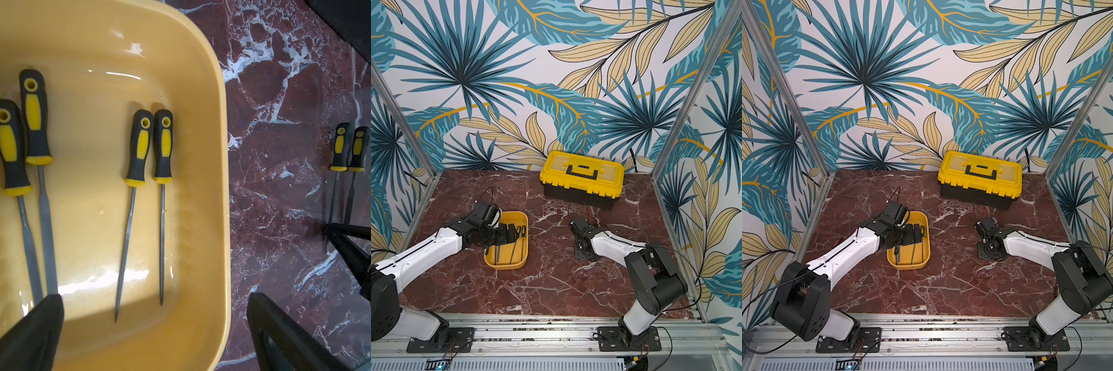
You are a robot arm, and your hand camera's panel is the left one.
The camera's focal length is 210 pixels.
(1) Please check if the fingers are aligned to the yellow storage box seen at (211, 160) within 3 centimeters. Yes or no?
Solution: no
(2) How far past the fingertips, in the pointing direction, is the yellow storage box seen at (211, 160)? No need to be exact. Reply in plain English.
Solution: The along-axis distance from the fingertips to the yellow storage box seen at (211, 160) works out to 8 centimeters.
